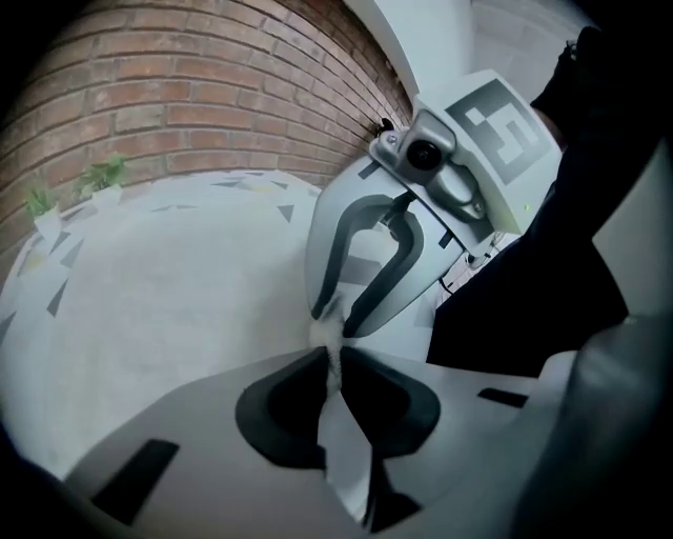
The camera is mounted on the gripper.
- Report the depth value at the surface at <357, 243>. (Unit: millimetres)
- Roughly 278 millimetres.
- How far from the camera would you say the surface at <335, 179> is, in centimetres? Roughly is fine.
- Close to 11 centimetres.
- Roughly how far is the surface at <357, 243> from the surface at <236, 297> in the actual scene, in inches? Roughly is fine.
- Best guess: 8 inches.
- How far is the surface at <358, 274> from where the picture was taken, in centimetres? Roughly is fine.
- About 21 centimetres from the camera.
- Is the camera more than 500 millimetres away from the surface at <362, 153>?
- yep
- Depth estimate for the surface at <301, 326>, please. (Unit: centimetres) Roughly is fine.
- Somewhere near 13 centimetres.
